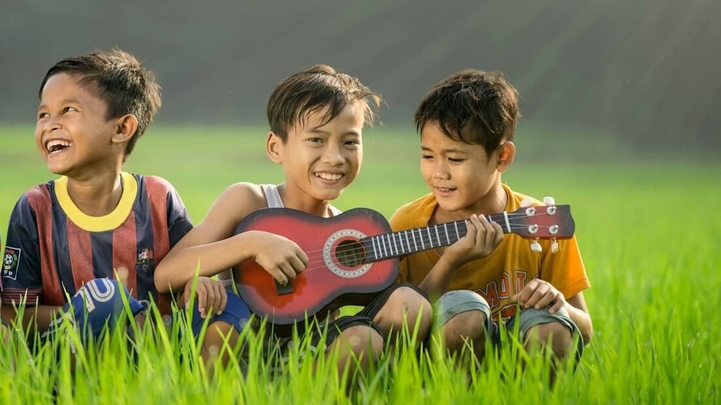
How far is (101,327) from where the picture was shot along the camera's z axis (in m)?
5.74

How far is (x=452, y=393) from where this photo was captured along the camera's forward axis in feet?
15.4

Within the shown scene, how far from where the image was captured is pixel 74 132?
20.1ft

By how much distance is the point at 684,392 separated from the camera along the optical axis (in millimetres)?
4883

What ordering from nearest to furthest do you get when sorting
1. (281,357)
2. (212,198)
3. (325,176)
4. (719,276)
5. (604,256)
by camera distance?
(281,357)
(325,176)
(719,276)
(604,256)
(212,198)

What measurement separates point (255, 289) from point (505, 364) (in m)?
1.33

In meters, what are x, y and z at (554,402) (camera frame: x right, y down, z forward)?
(0.49, 0.50, 4.43)

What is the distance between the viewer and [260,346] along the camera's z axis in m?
4.97

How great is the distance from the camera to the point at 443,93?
21.2ft

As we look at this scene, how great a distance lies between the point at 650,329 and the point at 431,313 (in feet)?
5.55

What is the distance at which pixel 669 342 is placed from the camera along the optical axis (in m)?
5.61

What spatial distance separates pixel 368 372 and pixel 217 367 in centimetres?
70

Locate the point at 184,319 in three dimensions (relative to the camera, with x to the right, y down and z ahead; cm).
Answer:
(-58, 38, 573)

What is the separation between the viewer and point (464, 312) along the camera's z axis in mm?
5562

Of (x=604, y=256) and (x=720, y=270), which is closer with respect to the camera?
(x=720, y=270)

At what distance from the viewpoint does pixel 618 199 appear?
1136 inches

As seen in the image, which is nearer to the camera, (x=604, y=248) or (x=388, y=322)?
(x=388, y=322)

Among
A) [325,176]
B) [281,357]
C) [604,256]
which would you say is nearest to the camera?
[281,357]

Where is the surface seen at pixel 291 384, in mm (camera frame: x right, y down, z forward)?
(-184, 483, 4664)

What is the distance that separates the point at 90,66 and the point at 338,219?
42.2 inches

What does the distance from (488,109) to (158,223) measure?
4.20 feet

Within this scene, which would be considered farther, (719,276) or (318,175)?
(719,276)

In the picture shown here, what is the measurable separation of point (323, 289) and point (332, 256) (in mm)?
167
